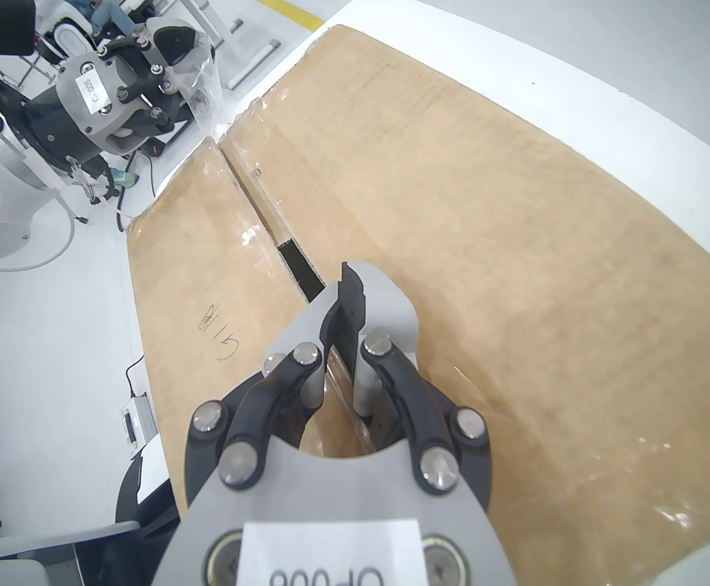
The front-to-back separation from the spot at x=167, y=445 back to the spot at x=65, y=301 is 1611 millimetres.
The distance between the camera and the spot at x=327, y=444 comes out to 118 millimetres.
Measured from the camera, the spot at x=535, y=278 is 103 millimetres away.
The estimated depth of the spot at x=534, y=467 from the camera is 89 millimetres.
